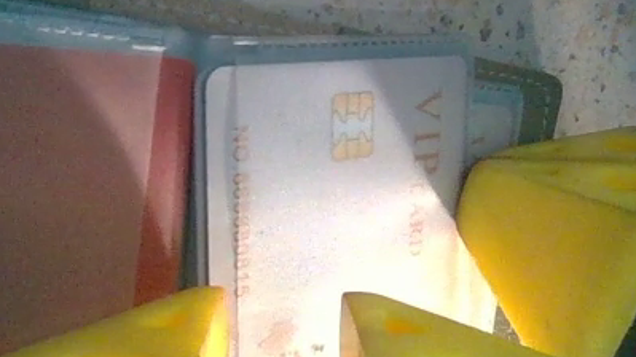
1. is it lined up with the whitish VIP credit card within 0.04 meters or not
Yes.
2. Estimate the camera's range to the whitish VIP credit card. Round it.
That's 0.10 meters.
